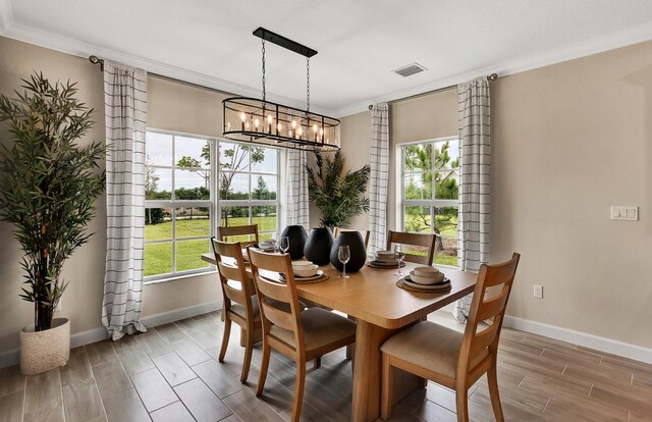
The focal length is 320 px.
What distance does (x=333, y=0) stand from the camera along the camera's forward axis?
220cm

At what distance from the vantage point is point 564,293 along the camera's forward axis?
9.63 ft

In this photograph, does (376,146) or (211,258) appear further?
(376,146)

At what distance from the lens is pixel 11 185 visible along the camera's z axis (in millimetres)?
2346

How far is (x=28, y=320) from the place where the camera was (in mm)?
2654

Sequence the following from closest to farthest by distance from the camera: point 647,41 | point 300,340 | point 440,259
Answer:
point 300,340 < point 647,41 < point 440,259

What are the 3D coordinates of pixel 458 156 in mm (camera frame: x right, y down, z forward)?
(1525, -625, 3721)

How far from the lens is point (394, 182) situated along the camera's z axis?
13.9 ft

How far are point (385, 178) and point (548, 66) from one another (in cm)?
196

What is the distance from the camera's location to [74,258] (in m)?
2.85

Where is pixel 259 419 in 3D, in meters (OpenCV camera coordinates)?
(-0.38, 1.20, 1.87)

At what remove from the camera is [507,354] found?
2.69 metres

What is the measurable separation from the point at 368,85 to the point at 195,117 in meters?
2.00

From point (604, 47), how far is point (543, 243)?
1.72 metres

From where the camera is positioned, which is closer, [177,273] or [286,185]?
[177,273]

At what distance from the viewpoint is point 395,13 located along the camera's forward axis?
2352 mm

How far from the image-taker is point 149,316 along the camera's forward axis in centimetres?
327

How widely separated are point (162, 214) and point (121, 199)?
1.97 ft

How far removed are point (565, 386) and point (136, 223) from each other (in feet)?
12.1

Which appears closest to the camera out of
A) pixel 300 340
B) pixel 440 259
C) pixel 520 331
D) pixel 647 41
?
pixel 300 340

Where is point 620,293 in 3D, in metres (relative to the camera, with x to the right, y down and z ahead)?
(2.43, 0.67, 2.67)

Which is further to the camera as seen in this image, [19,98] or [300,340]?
[19,98]

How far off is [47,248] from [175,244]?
1.19 meters
